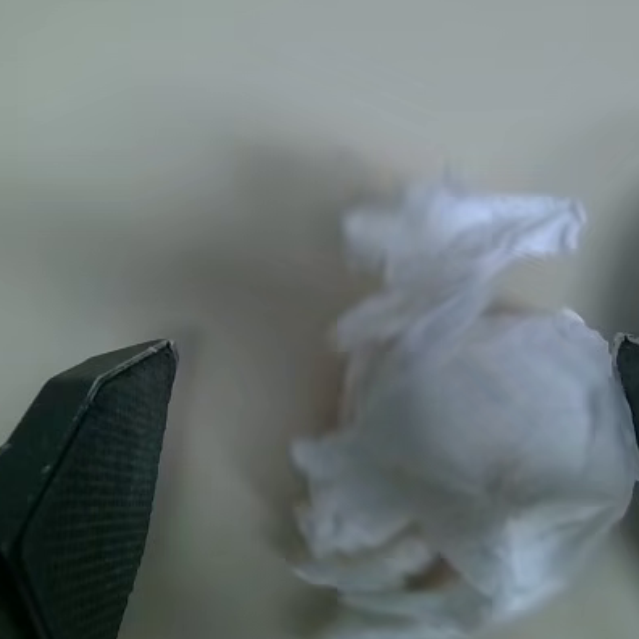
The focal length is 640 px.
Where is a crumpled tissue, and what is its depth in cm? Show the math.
Location: (467, 455)
Edge pixels: (291, 449), (618, 380)
Span in the image = √((618 - 291)² + (449 - 380)²) = 334 px
Physical span ≈ 5.4 cm
Depth = focal length · physical span / span in the image = 640 · 5.4 / 334 = 10.3 cm
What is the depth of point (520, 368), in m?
0.098
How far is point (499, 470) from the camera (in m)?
0.092
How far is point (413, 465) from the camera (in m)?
0.097
